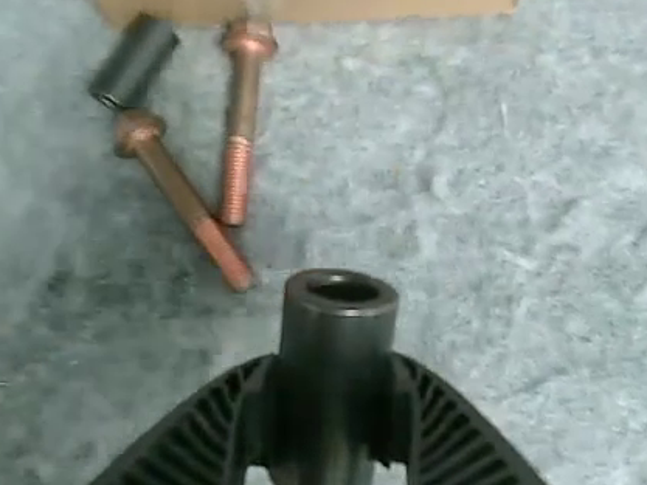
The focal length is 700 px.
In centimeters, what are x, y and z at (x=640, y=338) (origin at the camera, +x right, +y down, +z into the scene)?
(10.1, 3.1, 21.8)

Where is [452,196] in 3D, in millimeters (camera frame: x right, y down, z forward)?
(44, -16, 238)

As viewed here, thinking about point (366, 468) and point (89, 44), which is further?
point (89, 44)

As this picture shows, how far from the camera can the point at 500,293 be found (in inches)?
8.93

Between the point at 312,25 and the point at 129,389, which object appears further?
the point at 312,25

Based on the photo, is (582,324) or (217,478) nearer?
(217,478)

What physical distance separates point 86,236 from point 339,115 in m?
0.098

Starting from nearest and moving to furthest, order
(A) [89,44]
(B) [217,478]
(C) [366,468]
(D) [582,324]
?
1. (B) [217,478]
2. (C) [366,468]
3. (D) [582,324]
4. (A) [89,44]

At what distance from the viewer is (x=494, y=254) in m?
0.231

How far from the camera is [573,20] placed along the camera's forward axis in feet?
0.828

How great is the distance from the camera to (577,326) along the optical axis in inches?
8.71

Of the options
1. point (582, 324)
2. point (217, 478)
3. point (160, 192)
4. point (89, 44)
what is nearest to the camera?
point (217, 478)

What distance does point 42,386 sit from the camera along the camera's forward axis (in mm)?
235

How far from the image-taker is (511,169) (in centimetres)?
23.9

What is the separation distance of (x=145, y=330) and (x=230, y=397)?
131mm

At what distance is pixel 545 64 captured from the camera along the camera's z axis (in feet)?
0.816

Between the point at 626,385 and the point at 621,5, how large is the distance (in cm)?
13.8

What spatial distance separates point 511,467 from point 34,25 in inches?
9.98

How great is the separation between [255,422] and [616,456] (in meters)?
0.143

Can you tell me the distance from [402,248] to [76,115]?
13.0 centimetres

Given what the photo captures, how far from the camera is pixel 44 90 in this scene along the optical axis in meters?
0.268

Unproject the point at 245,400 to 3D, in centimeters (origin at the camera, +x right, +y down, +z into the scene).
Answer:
(-1.2, 2.5, 11.0)

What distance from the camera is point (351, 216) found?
0.788 feet
